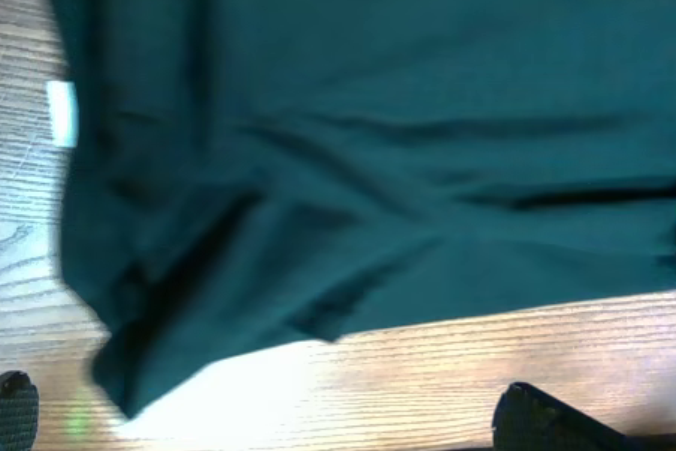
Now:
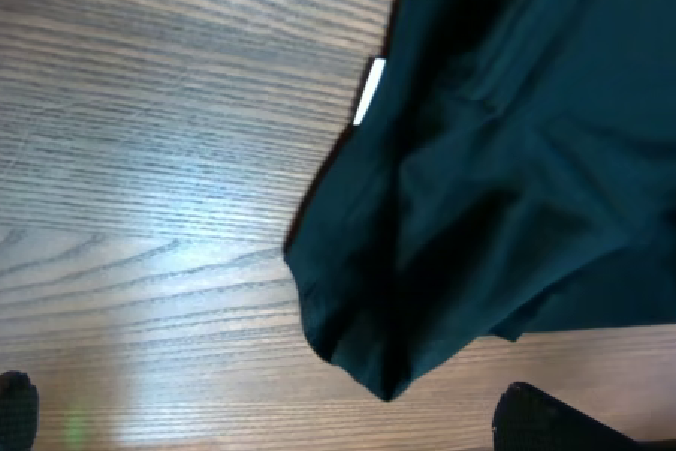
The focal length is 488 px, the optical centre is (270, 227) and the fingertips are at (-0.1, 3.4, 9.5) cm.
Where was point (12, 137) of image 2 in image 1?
[21, 139]
